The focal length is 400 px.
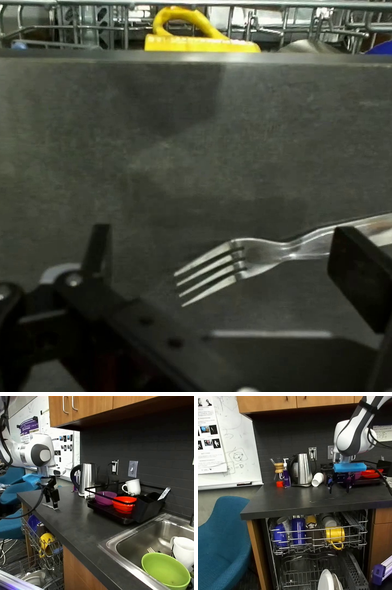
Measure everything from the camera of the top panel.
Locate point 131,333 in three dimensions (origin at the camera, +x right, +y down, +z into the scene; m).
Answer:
(-0.014, 0.029, 0.084)

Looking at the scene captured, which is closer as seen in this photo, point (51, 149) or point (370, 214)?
point (51, 149)

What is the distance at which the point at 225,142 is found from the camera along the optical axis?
0.612 feet

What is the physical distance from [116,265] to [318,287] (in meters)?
0.11

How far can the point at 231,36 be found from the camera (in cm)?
37.7

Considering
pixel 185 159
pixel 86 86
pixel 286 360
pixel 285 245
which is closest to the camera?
pixel 286 360

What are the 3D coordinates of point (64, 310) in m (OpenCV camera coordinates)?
(-0.035, 0.031, 0.103)

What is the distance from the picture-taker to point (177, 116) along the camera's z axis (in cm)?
17.8

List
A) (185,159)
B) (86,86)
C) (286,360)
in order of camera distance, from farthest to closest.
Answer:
(185,159)
(86,86)
(286,360)

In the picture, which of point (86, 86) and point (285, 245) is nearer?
point (86, 86)

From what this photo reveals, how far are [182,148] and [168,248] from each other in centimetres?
5.4

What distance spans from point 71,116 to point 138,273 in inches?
3.50

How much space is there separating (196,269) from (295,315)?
6.9 centimetres

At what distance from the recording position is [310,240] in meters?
0.21

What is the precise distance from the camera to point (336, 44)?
384 millimetres

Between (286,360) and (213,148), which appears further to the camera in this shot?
(213,148)

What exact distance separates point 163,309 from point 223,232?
5.7 centimetres

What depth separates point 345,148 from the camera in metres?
0.20

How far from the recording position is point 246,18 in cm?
36.0

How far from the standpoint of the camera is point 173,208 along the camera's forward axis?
196mm

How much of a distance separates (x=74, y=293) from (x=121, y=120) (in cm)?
9.2

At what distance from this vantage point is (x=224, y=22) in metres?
0.38

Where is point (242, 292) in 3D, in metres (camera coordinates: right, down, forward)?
(0.025, 0.053, 0.224)
